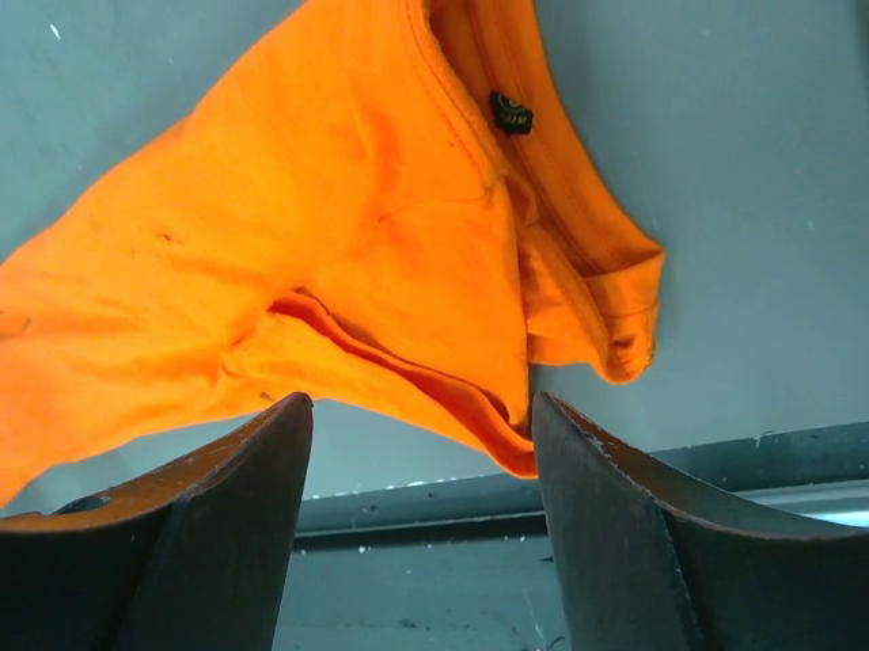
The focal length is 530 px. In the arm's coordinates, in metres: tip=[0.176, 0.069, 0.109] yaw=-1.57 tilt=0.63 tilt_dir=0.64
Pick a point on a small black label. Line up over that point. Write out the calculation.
Small black label: pixel (513, 118)
Where the gripper would land: (496, 319)
Offset right in the image ≈ -0.002 m
Offset up in the image ≈ 0.074 m
Image right, in the arm's axes = (cos(yaw), sin(yaw)) = (cos(-1.57), sin(-1.57)) = (0.001, -1.000)
Image up, in the arm's axes = (-sin(yaw), cos(yaw)) = (1.000, 0.001)
Move = offset right · image right + offset up · image up = -0.002 · (0.001, -1.000) + 0.074 · (1.000, 0.001) = (0.074, 0.002) m
Goal = tip + move = (0.176, 0.069) + (0.074, 0.002) = (0.250, 0.071) m
Length of the move = √(0.074² + 0.002²) = 0.074 m
Lined up already (within 0.02 m)? 0.074 ≥ 0.02, so no
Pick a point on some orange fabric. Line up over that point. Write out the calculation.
Orange fabric: pixel (336, 233)
Where the gripper would land: (496, 319)
Offset right in the image ≈ -0.075 m
Offset up in the image ≈ 0.027 m
Image right, in the arm's axes = (cos(yaw), sin(yaw)) = (cos(-1.57), sin(-1.57)) = (0.001, -1.000)
Image up, in the arm's axes = (-sin(yaw), cos(yaw)) = (1.000, 0.001)
Move = offset right · image right + offset up · image up = -0.075 · (0.001, -1.000) + 0.027 · (1.000, 0.001) = (0.027, 0.075) m
Goal = tip + move = (0.176, 0.069) + (0.027, 0.075) = (0.203, 0.144) m
Length of the move = √(0.027² + 0.075²) = 0.080 m
Lined up already (within 0.02 m)? 0.080 ≥ 0.02, so no
